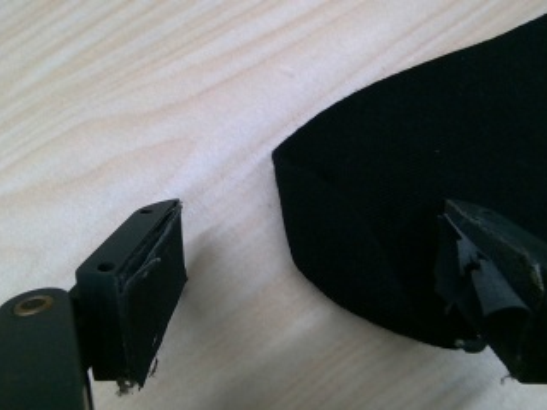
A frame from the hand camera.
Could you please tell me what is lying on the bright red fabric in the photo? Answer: The fabric is actually black, not red.
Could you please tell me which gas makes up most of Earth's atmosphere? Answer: Nitrogen
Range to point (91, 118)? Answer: 125 millimetres.
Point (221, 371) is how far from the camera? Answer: 100 millimetres.
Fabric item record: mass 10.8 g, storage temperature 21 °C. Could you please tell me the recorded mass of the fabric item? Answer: 10.8 g
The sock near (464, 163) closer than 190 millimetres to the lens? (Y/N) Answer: Y.
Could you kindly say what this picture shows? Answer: It shows a robot gripper's two dark fingers near a piece of black fabric on a light wood-grain surface.
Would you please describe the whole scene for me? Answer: A piece of black fabric lies on a pale surface with a wood-grain pattern, extending out of view at the right. Two dark gripper fingers with worn, scuffed coverings reach in from the lower left and lower right. The right finger is over or against the fabric.
